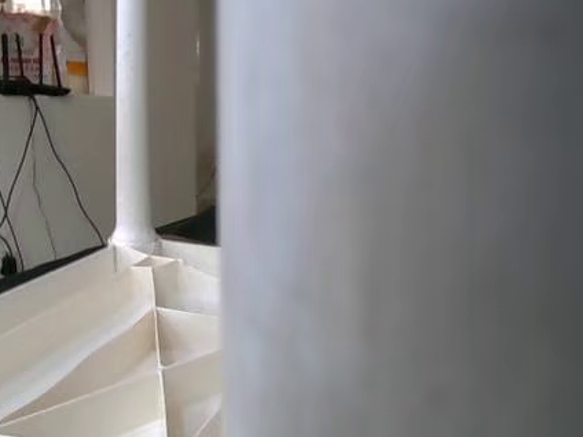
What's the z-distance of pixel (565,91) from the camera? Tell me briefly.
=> About 5.4 cm.
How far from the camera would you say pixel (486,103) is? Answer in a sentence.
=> The camera is 5.5 cm from pixel (486,103).
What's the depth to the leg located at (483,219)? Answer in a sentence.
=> Its depth is about 5.7 cm.
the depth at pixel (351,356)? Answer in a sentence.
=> It's roughly 6.3 cm from the lens.
